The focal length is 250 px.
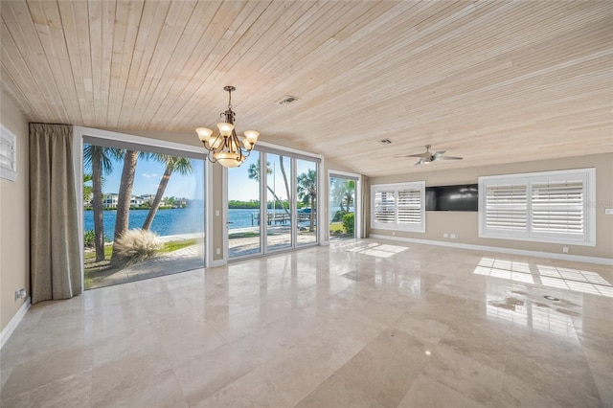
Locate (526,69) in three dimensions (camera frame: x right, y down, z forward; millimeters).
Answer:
(2489, -1524, 2826)

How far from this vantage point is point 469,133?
4844 millimetres

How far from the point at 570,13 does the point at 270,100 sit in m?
3.07

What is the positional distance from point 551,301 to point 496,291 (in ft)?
1.96

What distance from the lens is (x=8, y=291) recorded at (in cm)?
268

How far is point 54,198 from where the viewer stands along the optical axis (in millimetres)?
3488

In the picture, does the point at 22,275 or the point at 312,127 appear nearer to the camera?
the point at 22,275

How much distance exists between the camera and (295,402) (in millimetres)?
1720

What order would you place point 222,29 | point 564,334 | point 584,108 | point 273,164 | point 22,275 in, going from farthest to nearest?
point 273,164
point 584,108
point 22,275
point 564,334
point 222,29

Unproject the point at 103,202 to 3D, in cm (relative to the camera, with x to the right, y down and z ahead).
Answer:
(-345, -2, 425)

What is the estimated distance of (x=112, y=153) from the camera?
4.29 meters

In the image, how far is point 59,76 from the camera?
92.7 inches

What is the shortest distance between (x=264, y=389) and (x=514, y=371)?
2001 mm

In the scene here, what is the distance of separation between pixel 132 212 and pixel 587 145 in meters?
8.89

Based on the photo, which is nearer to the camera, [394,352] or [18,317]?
[394,352]

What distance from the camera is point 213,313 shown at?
10.2 feet

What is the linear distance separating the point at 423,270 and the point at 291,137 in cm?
415

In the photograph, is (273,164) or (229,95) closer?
(229,95)

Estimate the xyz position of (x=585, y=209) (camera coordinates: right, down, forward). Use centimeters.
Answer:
(627, 12, 561)

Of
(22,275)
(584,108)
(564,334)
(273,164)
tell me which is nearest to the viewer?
(564,334)

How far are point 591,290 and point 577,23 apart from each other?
12.8 feet

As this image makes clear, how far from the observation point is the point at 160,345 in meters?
2.43

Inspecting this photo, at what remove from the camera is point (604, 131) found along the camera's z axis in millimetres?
4426
